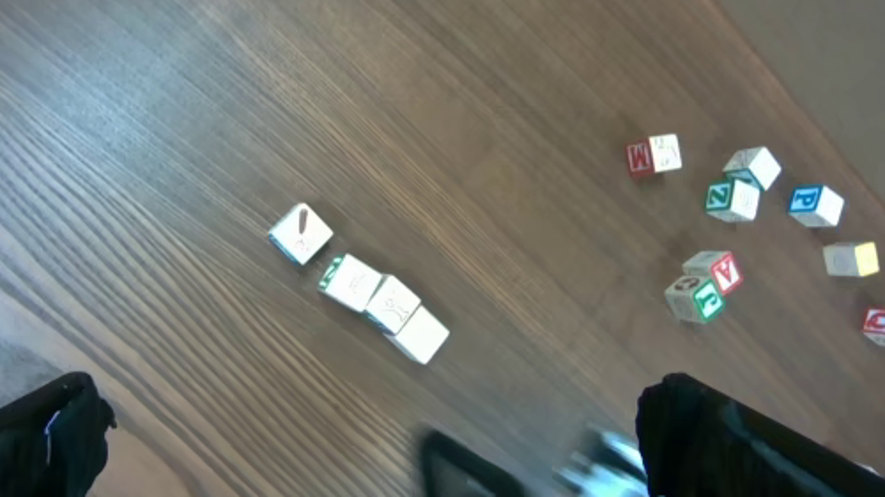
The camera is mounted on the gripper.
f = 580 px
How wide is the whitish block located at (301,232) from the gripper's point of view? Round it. about 3cm
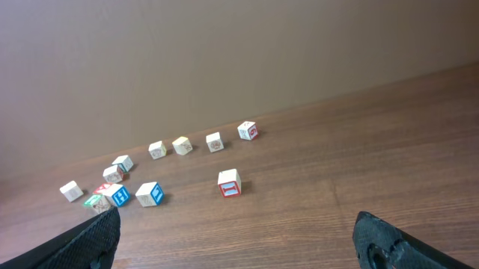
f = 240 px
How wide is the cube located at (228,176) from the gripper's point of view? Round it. about 3cm
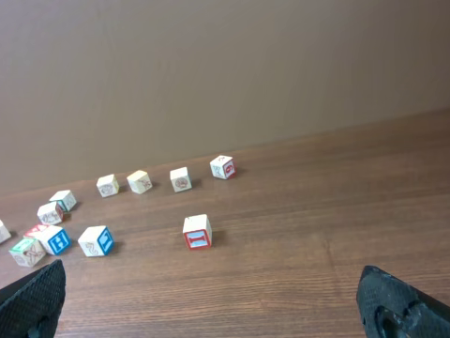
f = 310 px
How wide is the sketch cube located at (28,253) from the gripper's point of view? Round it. about 4cm
